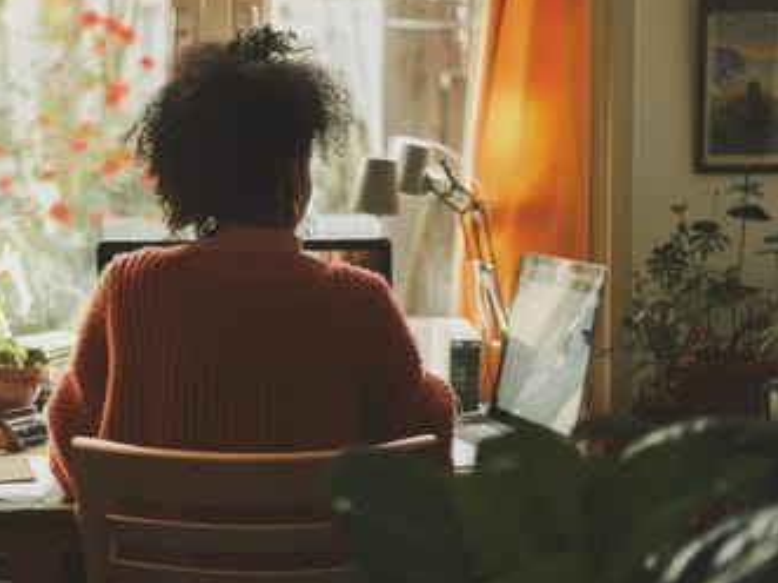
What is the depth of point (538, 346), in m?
2.719
